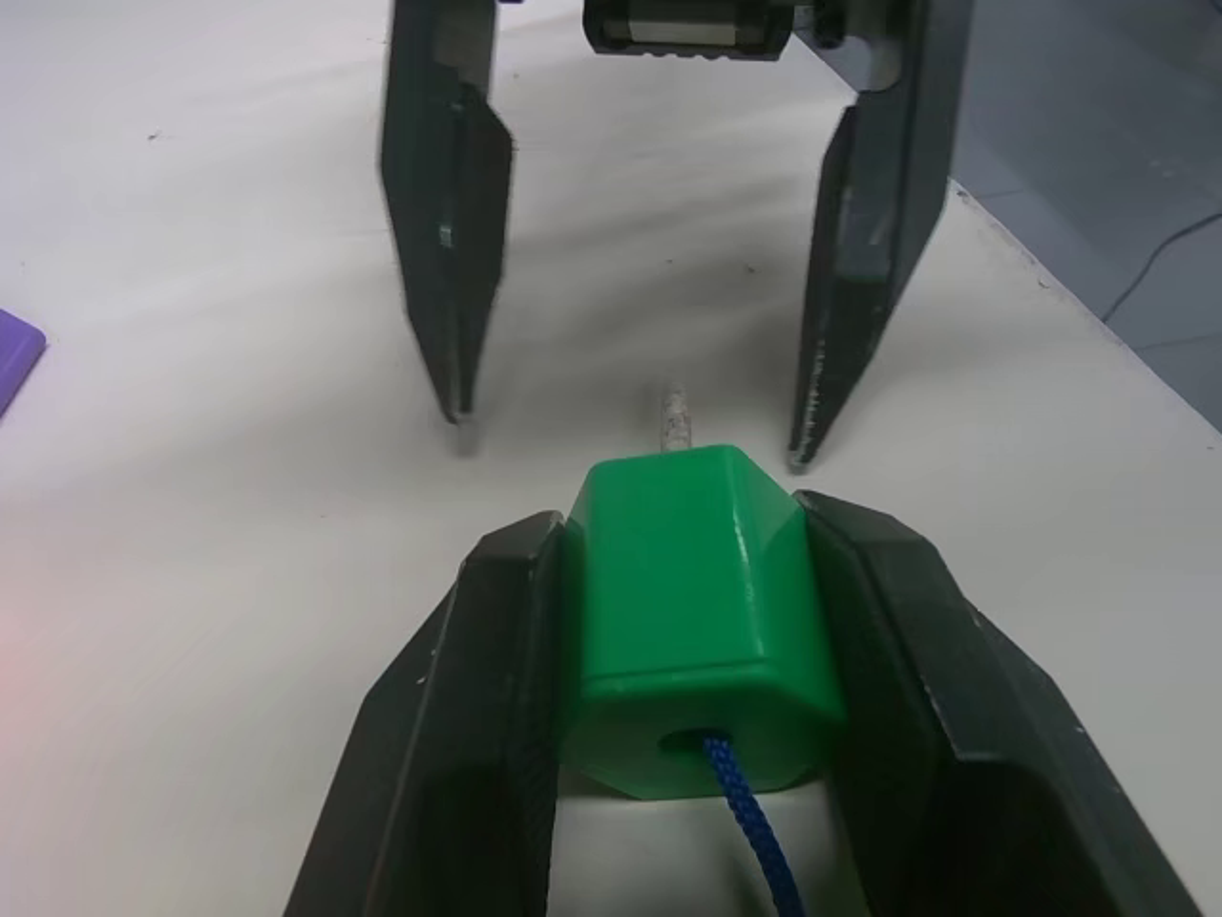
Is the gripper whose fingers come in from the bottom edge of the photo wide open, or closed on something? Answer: closed on a green block
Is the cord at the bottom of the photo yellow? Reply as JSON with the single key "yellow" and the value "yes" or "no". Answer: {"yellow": "no"}
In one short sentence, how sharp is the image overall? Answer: The image is somewhat soft and slightly blurry, though the main shapes are clear.
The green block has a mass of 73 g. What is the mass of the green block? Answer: 73 g
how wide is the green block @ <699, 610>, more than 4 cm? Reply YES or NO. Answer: NO
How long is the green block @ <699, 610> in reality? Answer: 3.9 cm
